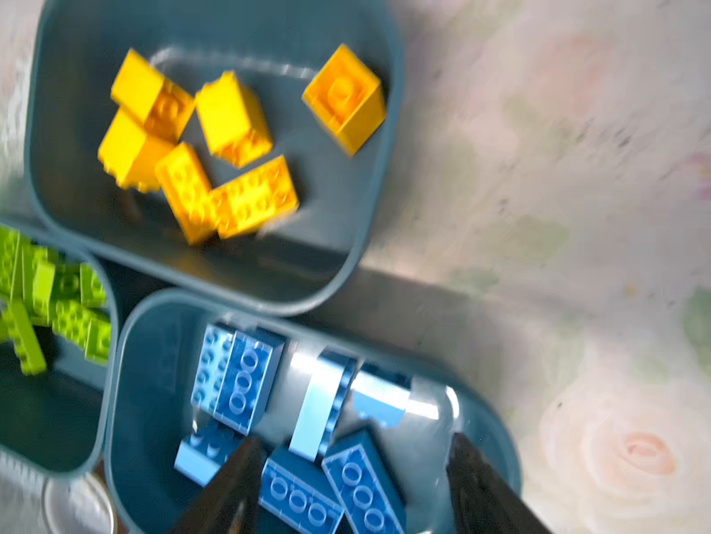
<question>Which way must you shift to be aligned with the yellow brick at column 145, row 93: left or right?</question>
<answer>left</answer>
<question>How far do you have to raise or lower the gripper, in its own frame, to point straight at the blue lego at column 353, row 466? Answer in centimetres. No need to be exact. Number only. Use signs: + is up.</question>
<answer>-10</answer>
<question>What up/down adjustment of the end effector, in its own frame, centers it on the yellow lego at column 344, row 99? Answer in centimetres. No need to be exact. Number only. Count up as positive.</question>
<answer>10</answer>
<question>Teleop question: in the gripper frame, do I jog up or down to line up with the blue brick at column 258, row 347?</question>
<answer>down</answer>
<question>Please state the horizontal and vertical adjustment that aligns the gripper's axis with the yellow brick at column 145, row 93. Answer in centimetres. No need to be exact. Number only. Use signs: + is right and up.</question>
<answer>(-14, 10)</answer>
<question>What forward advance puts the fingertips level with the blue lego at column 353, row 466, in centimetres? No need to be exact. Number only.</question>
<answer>6</answer>
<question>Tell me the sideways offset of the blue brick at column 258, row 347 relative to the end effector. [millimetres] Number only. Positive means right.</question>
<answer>-64</answer>
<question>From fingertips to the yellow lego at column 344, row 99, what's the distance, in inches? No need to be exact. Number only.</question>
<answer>7</answer>
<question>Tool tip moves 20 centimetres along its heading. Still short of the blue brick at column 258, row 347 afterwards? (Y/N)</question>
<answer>N</answer>
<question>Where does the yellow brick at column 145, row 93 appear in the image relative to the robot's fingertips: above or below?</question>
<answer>above</answer>
